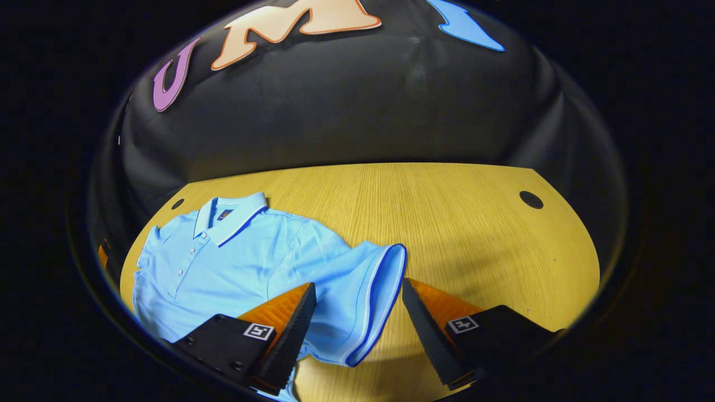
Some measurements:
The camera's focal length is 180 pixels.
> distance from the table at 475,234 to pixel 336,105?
33.6 cm
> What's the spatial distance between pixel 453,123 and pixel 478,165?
13.8 cm
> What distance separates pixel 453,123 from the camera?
29.9 cm
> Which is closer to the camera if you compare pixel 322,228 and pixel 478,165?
pixel 322,228
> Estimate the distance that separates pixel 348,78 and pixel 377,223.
29.3 cm
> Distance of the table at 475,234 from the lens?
19.6 cm
